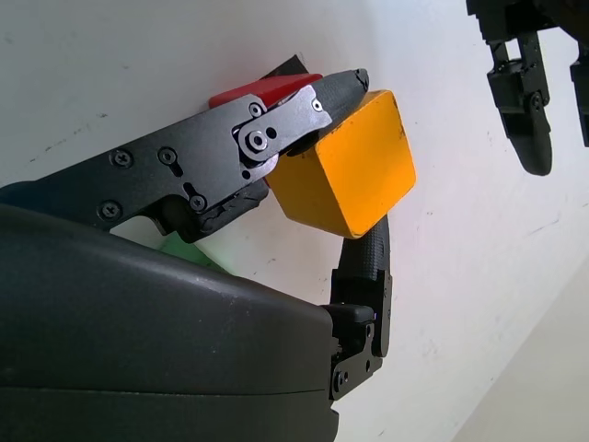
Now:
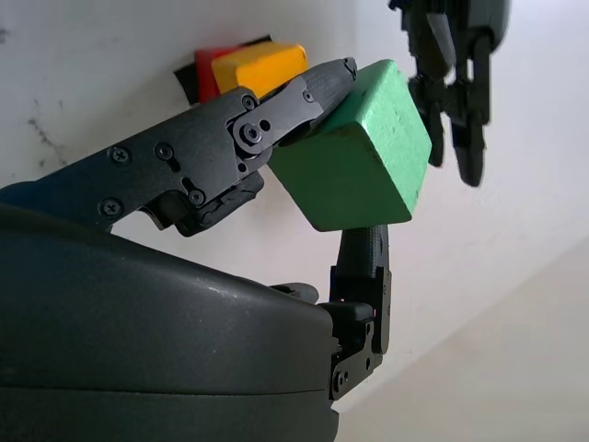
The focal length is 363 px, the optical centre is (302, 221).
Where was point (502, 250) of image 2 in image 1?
[569, 225]
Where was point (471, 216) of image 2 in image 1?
[537, 201]
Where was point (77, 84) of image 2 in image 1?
hidden
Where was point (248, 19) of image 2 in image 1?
[268, 42]
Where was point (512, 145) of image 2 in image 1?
[566, 109]
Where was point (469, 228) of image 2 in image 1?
[537, 215]
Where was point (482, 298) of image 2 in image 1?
[556, 282]
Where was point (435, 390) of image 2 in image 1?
[525, 392]
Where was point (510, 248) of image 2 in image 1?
[575, 221]
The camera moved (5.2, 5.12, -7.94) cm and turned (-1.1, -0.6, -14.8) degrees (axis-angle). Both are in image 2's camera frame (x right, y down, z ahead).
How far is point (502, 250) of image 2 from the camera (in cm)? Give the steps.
In image 1: (569, 225)
Lens distortion: small
With the camera's turn undone = (569, 225) rotated by (1.1, 0.6, 14.8) degrees = (565, 287)
Parallax in x = 565 − 502 = 63 px
Pixels from centre = 565 − 302 = 263 px
Depth = (focal length × move right − pixels from centre × move ahead) / parallax = (363 × 5.2 − 263 × (-7.94)) / 63 = (1887.6 − (-2088.22)) / 63 = 3975.82 / 63 = 63.1 cm
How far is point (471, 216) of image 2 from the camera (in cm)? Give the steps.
In image 1: (537, 201)
Lens distortion: small
With the camera's turn undone = (537, 201) rotated by (1.1, 0.6, 14.8) degrees = (540, 256)
Parallax in x = 540 − 471 = 69 px
Pixels from centre = 540 − 302 = 238 px
Depth = (focal length × move right − pixels from centre × move ahead) / parallax = (363 × 5.2 − 238 × (-7.94)) / 69 = (1887.6 − (-1889.72)) / 69 = 3777.32 / 69 = 54.7 cm
